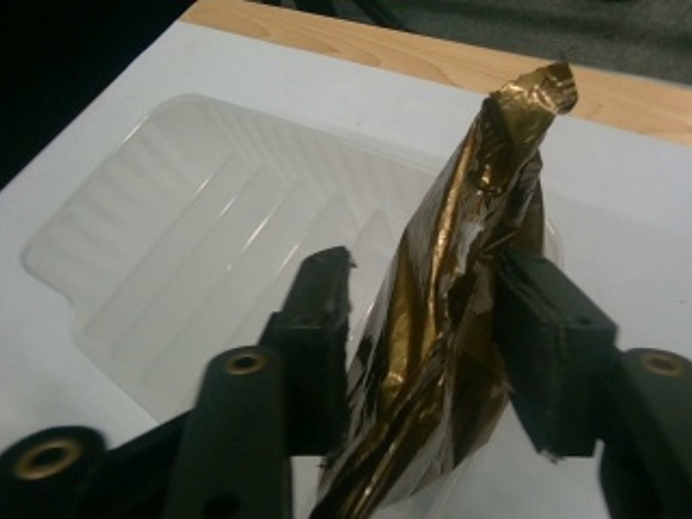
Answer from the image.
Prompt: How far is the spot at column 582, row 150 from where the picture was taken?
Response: Depth: 0.269 metres.

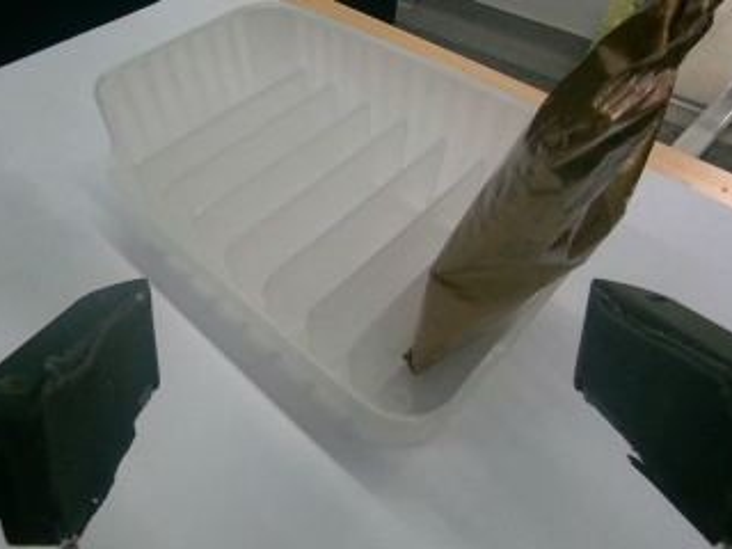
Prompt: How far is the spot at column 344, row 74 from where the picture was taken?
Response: Depth: 0.293 metres.

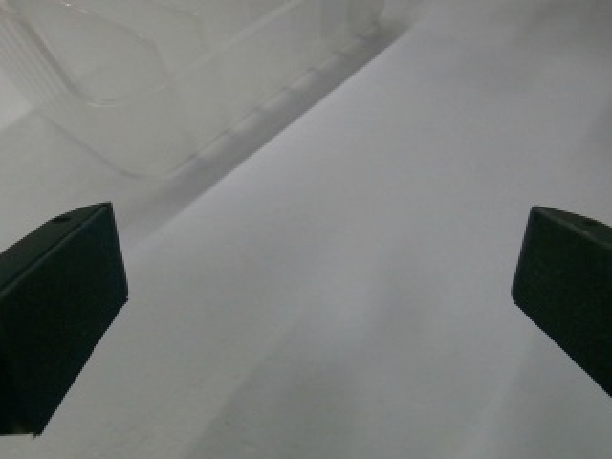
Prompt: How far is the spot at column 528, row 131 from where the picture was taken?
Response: Depth: 0.221 metres.

